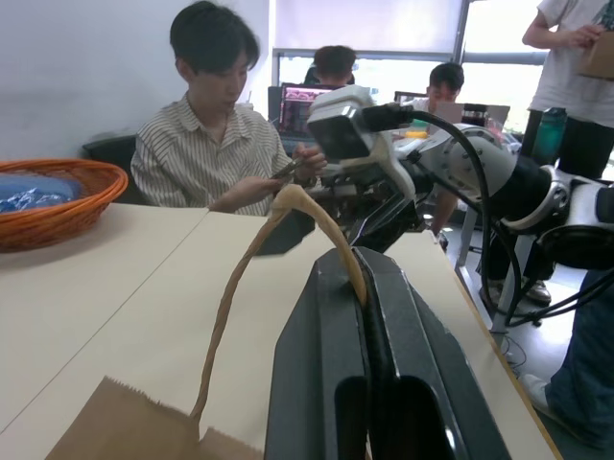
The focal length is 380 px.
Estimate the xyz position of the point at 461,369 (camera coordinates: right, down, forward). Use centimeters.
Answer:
(2.5, 2.2, 6.1)

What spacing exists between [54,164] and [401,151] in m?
0.81

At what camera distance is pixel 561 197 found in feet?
1.12

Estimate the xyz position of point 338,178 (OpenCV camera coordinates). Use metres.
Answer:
(0.025, -0.041, 0.306)

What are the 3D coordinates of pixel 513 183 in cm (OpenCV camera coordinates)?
(18.4, -4.2, 33.7)

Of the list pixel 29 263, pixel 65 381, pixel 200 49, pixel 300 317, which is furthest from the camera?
pixel 200 49

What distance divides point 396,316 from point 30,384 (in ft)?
1.28

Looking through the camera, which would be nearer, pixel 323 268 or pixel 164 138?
pixel 323 268

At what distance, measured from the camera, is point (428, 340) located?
0.06 metres

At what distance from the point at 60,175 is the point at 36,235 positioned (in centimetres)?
33.6

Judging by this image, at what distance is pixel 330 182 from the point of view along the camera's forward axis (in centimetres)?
31.3

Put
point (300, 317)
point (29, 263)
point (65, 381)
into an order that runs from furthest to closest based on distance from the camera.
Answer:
point (29, 263), point (65, 381), point (300, 317)

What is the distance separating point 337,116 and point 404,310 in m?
0.20

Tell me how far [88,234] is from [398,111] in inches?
21.95

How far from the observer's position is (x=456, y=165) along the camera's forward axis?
13.24 inches

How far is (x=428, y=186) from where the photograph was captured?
13.58 inches

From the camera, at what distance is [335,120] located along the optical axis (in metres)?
0.25

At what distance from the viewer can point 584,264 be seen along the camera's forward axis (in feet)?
1.11

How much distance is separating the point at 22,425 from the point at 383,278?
0.35m

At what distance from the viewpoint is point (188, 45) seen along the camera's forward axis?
84.6 centimetres

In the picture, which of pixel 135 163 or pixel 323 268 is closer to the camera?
pixel 323 268

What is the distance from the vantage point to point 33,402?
0.32m
